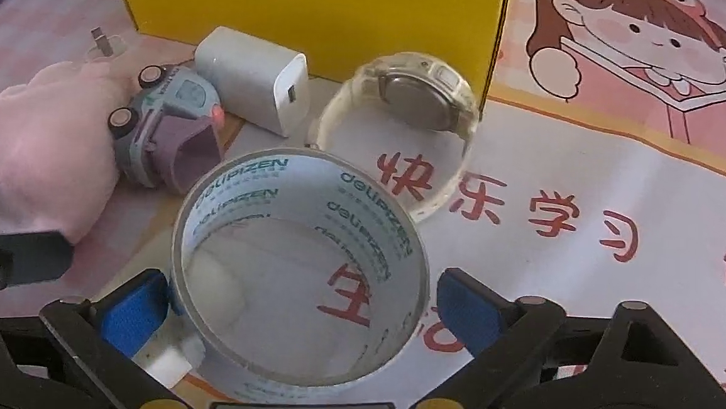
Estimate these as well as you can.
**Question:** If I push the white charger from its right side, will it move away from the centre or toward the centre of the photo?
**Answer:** away from the centre

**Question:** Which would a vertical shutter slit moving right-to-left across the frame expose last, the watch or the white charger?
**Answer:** the white charger

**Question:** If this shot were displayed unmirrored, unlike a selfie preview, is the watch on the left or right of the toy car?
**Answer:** right

